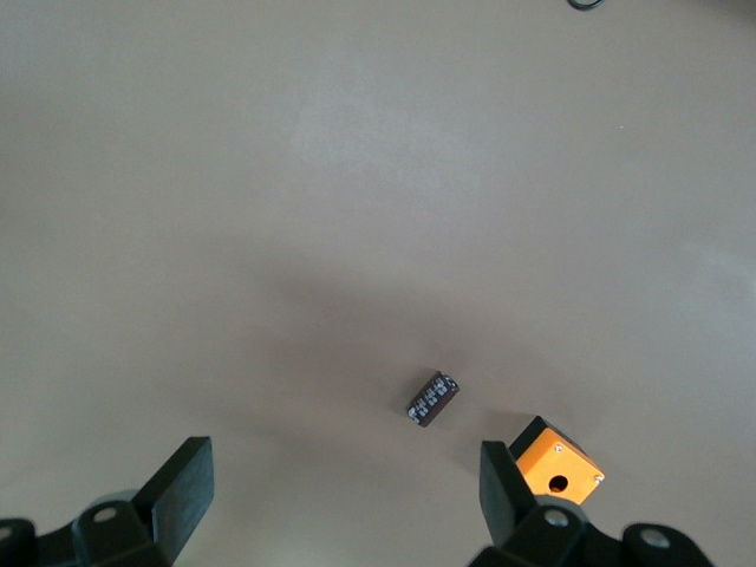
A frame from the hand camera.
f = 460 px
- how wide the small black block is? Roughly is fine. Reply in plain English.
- Just about 3cm.
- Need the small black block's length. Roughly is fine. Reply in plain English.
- Around 7cm, longest side.
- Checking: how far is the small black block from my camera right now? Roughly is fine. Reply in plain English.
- The depth is 52cm.
